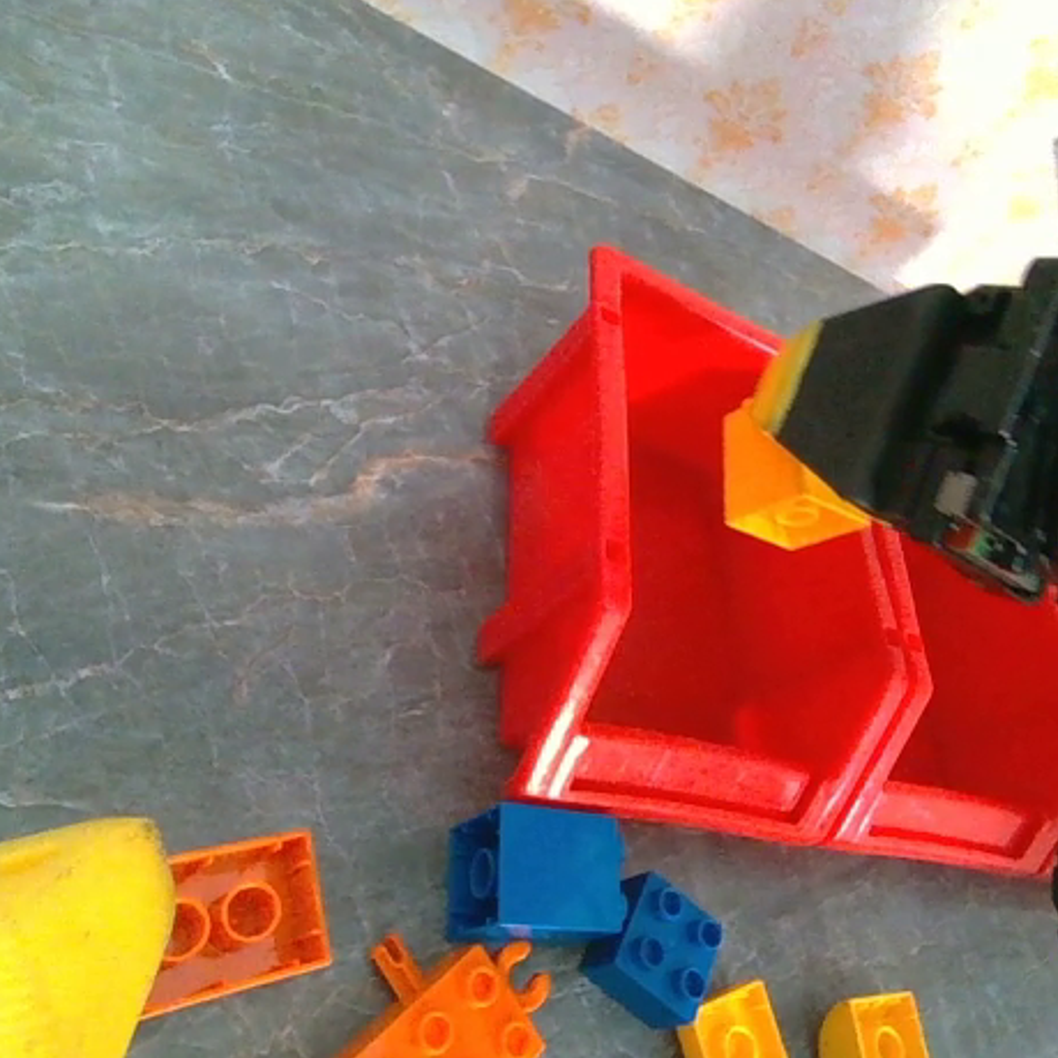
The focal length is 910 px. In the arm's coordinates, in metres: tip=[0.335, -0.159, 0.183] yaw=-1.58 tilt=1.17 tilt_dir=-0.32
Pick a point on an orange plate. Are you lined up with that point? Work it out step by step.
Orange plate: at (240, 918)
Going straight down, the gripper lands at: (179, 1025)
Gap right in the image ≈ 0.004 m
Gap up in the image ≈ 0.021 m
Image right, in the arm's axes = (cos(yaw), sin(yaw)) = (cos(-1.58), sin(-1.58)) = (-0.009, -1.000)
Image up, in the arm's axes = (-sin(yaw), cos(yaw)) = (1.000, -0.009)
Move = gap right × image right + gap up × image up = 0.004 × (-0.009, -1.000) + 0.021 × (1.000, -0.009) = (0.021, -0.004) m
New position = tip + move = (0.335, -0.159) + (0.021, -0.004) = (0.356, -0.163) m
Distance to move = √(0.021² + (-0.004)²) = 0.021 m
Lined up (within 0.02 m)? 0.021 ≥ 0.02, so no
